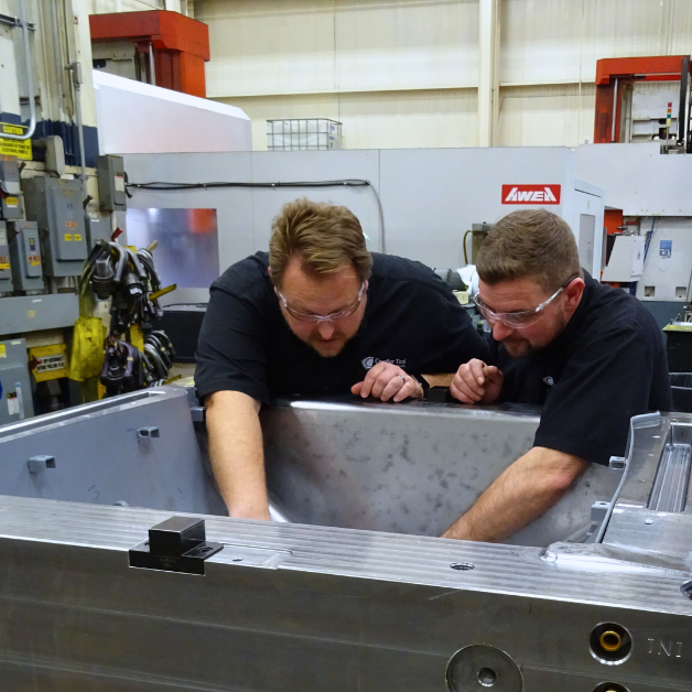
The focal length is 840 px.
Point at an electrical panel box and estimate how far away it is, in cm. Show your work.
Pixel: (58, 223)
Edges: (46, 176), (72, 276)
Size in the image = sqrt((72 - 46)**2 + (276 - 176)**2) = 103 px
Actual size ~ 49.0 cm
Depth = focal length * actual size / size in the image = 840 * 49.0 / 103 = 399.6 cm
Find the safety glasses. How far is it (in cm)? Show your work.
Pixel: (522, 314)
Edges: (484, 317), (577, 274)
Size in the image = sqrt((577 - 484)**2 + (317 - 274)**2) = 102 px
Actual size ~ 20.9 cm
Depth = focal length * actual size / size in the image = 840 * 20.9 / 102 = 172.1 cm
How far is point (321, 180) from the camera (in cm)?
497.7
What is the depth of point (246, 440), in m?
1.676
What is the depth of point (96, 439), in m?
1.584
